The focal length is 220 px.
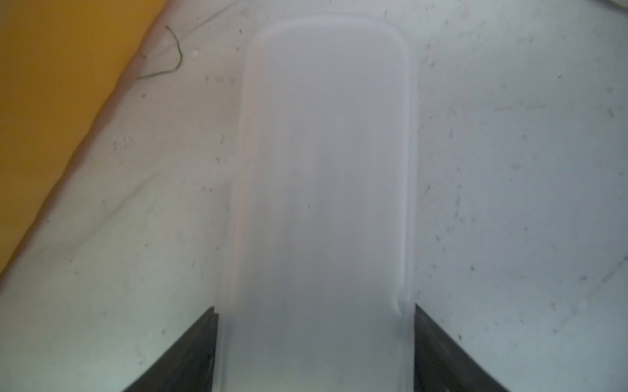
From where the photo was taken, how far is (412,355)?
8.6cm

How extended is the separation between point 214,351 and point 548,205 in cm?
16.1

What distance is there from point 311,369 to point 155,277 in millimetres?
82

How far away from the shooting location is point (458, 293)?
0.332 ft

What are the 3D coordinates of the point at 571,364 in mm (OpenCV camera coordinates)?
(117, 72, 99)

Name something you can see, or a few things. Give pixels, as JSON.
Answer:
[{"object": "loose frosted case", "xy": [323, 152]}]

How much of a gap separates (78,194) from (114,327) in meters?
0.06

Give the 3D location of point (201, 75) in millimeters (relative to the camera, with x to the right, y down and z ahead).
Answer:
(-55, -55, 112)

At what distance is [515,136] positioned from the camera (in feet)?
0.35

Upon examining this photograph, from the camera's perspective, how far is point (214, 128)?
0.11 m

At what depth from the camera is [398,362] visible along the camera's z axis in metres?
0.10

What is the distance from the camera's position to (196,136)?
10.9 centimetres

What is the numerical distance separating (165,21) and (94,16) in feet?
0.11

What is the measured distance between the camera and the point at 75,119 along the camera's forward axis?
96mm

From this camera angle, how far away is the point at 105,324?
0.336 ft
